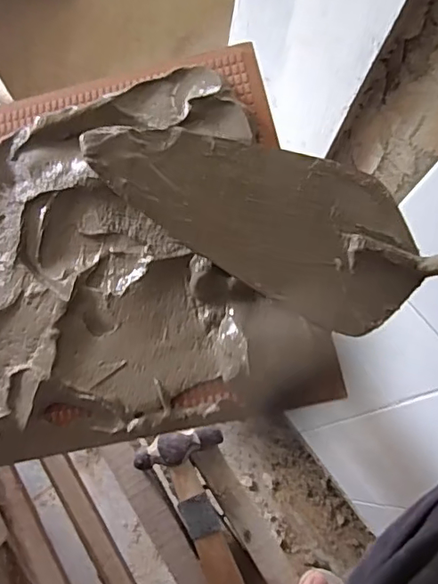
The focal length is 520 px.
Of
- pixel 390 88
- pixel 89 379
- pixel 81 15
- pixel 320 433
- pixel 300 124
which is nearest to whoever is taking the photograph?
pixel 89 379

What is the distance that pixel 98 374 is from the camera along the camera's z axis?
0.798ft

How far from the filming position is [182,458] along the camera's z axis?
0.611 meters

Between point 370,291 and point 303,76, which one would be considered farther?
point 303,76

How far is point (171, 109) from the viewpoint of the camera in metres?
0.283

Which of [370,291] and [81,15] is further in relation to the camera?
[81,15]

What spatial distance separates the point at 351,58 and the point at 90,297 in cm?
34.7

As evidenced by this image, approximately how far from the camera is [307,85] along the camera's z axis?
1.763ft

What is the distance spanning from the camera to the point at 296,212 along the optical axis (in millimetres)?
260

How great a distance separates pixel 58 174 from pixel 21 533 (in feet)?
1.688

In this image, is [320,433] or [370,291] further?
[320,433]

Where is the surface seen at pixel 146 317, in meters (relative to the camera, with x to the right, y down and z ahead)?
(-0.036, 0.012, 0.252)

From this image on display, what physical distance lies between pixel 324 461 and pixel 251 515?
31.46 inches

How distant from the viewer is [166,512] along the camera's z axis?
0.613 m

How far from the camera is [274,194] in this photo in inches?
10.21

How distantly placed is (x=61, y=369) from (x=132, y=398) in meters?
0.036

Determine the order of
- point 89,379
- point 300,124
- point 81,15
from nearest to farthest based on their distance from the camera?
point 89,379 < point 300,124 < point 81,15

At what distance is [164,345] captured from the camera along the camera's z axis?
24.7 cm

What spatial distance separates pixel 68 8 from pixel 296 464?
1780 mm

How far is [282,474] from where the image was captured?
4.759ft

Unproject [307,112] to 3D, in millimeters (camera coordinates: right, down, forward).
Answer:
(94, -191, 561)

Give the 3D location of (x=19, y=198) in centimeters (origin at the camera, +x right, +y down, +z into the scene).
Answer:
(-10.5, -4.9, 26.7)

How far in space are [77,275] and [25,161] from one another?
0.252 feet
